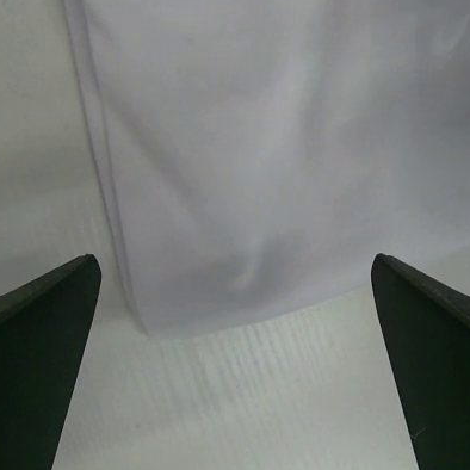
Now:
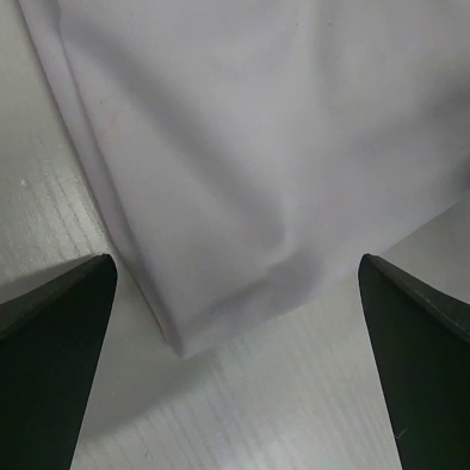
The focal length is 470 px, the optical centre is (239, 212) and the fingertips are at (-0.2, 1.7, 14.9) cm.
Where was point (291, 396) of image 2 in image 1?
[262, 395]
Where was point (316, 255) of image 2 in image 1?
[282, 282]
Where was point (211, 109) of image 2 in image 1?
[203, 160]
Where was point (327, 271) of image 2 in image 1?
[292, 296]
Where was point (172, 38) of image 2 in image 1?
[177, 107]
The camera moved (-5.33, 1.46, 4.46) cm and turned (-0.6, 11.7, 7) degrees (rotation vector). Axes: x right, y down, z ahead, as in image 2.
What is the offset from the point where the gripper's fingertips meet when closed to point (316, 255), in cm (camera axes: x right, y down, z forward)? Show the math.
Match in image 1: (282, 282)
Lens distortion: small
Without the rotation = (282, 282) rotated by (0.6, -11.7, -7) degrees = (194, 277)
Shift in x = 194 - 316 = -122 px
Pixels from centre = 194 - 239 = -45 px
Depth = (focal length * move right - pixels from centre * move ahead) / shift = (470 * (-5.33) - (-45) * 4.46) / (-122) = (-2505.1 - (-200.7)) / (-122) = -2304.4 / (-122) = 18.9 cm
Right of the camera = (x - centre x) * depth / focal length = (316 - 239) * 18.9 / 470 = 3.1 cm
Down from the camera = (y - centre y) * depth / focal length = (255 - 212) * 18.9 / 470 = 1.7 cm
From the fingertips = (right, down, depth) - fingertips = (3.1, 1.7, 18.9) - (-0.2, 1.7, 14.9) = (3.3, 0.0, 4.0) cm
Between the fingers? no
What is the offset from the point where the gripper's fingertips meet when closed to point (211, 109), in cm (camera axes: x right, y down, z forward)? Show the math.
Match in image 1: (203, 160)
Lens distortion: small
Without the rotation = (203, 160) rotated by (0.6, -11.7, -7) degrees = (97, 164)
Shift in x = 97 - 211 = -114 px
Pixels from centre = 97 - 239 = -142 px
Depth = (focal length * move right - pixels from centre * move ahead) / shift = (470 * (-5.33) - (-142) * 4.46) / (-114) = (-2505.1 - (-633.32)) / (-114) = -1871.78 / (-114) = 16.4 cm
Right of the camera = (x - centre x) * depth / focal length = (211 - 239) * 16.4 / 470 = -1.0 cm
Down from the camera = (y - centre y) * depth / focal length = (109 - 212) * 16.4 / 470 = -3.6 cm
From the fingertips = (right, down, depth) - fingertips = (-1.0, -3.6, 16.4) - (-0.2, 1.7, 14.9) = (-0.8, -5.3, 1.5) cm
Between the fingers? no
